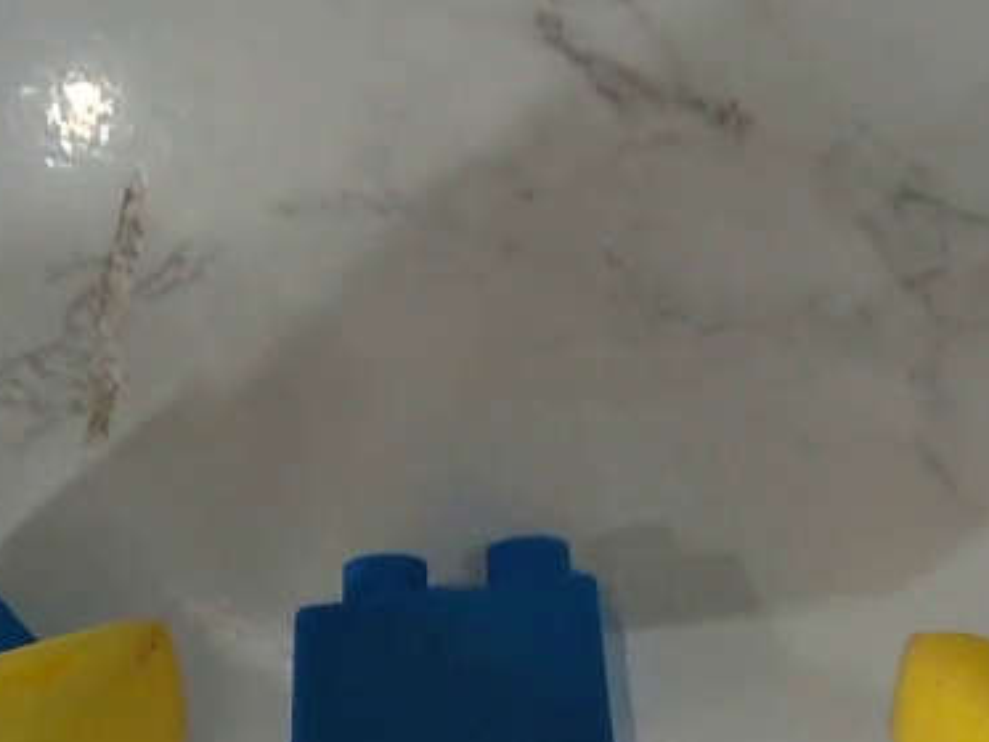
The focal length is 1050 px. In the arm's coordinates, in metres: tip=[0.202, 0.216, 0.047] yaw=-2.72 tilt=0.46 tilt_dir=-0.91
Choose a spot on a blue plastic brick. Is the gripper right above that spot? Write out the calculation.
Blue plastic brick: at (441, 698)
Spot straight below the gripper: (549, 652)
Gap right in the picture ≈ -0.011 m
Gap up in the picture ≈ -0.005 m
Picture right, in the arm's axes = (cos(yaw), sin(yaw)) = (cos(-2.72), sin(-2.72)) = (-0.912, -0.409)
Picture up, in the arm's axes = (-sin(yaw), cos(yaw)) = (0.409, -0.912)
Move = gap right × picture right + gap up × picture up = -0.011 × (-0.912, -0.409) + (-0.005) × (0.409, -0.912) = (0.008, 0.009) m
New position = tip + move = (0.202, 0.216) + (0.008, 0.009) = (0.210, 0.225) m
Distance to move = √(0.008² + 0.009²) = 0.012 m
Lined up (within 0.02 m)? 0.012 < 0.02, so yes
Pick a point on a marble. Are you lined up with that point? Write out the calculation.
Marble: at (749, 120)
Spot straight below the gripper: (549, 652)
Gap right in the picture ≈ 0.021 m
Gap up in the picture ≈ 0.056 m
Picture right, in the arm's axes = (cos(yaw), sin(yaw)) = (cos(-2.72), sin(-2.72)) = (-0.912, -0.409)
Picture up, in the arm's axes = (-sin(yaw), cos(yaw)) = (0.409, -0.912)
Move = gap right × picture right + gap up × picture up = 0.021 × (-0.912, -0.409) + 0.056 × (0.409, -0.912) = (0.004, -0.060) m
New position = tip + move = (0.202, 0.216) + (0.004, -0.060) = (0.206, 0.156) m
Distance to move = √(0.004² + (-0.060)²) = 0.060 m
Lined up (within 0.02 m)? 0.060 ≥ 0.02, so no
